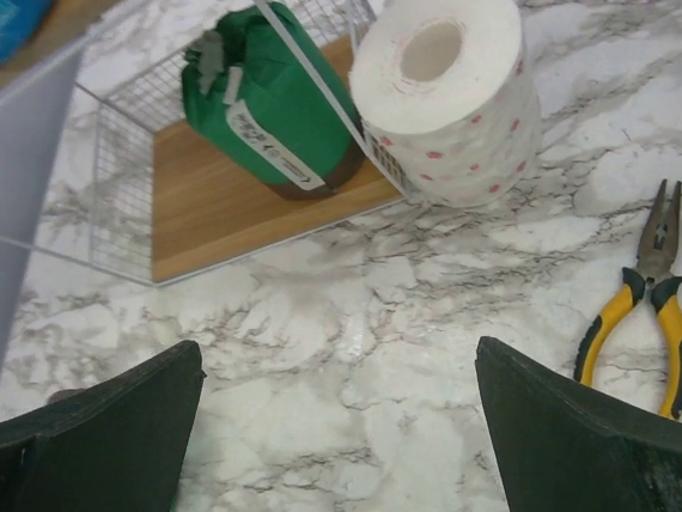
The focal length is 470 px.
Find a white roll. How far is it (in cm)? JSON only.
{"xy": [442, 84], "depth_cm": 28.0}
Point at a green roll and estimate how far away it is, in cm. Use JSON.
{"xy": [250, 98], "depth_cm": 31.9}
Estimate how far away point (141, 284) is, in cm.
52.3
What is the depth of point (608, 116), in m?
0.346
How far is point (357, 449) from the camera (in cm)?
37.3
